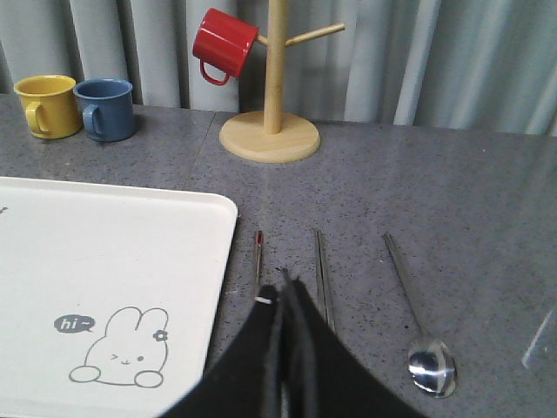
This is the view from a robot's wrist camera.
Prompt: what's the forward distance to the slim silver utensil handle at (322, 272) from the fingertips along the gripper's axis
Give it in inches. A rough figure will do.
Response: About 10 inches.

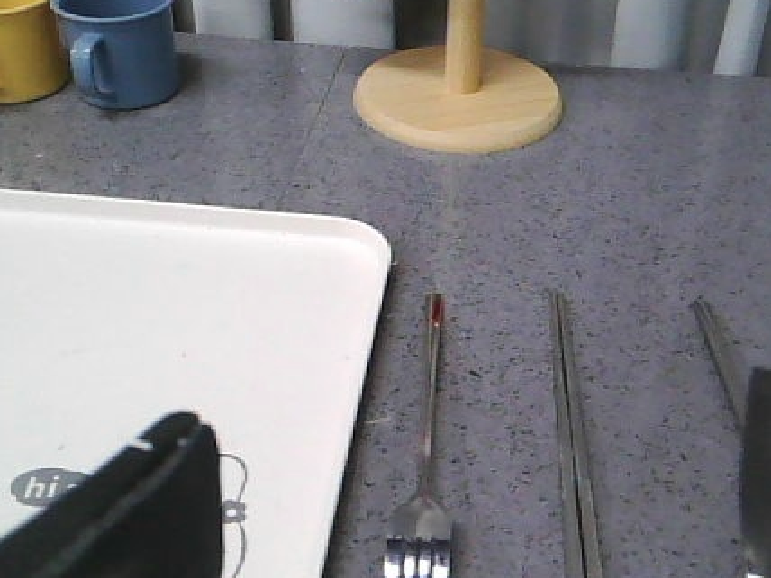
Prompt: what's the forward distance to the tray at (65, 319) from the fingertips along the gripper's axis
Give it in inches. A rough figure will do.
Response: About 11 inches.

